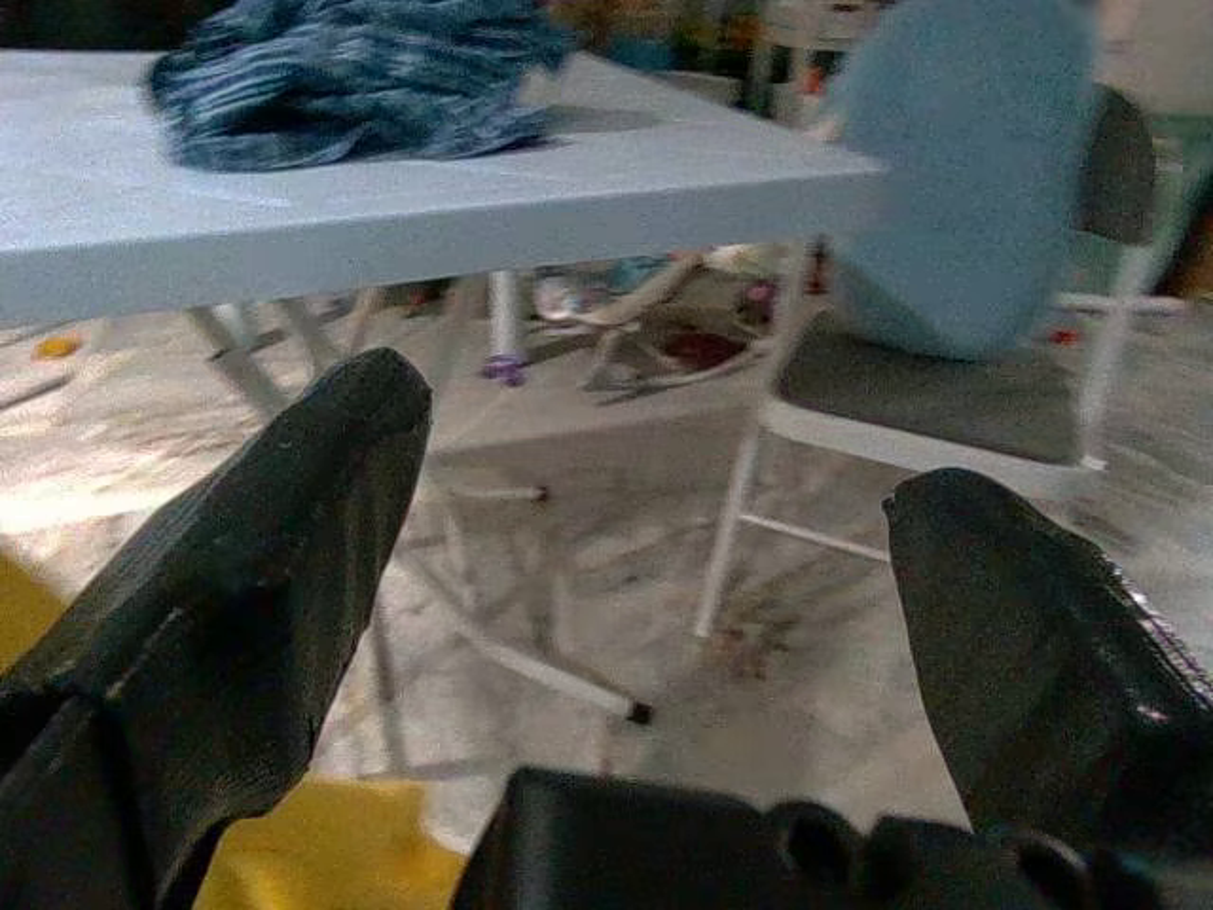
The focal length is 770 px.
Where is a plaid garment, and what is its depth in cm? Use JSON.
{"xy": [279, 84], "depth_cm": 50.2}
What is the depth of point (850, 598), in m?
1.15
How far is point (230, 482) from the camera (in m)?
0.07
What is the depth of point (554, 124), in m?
0.62
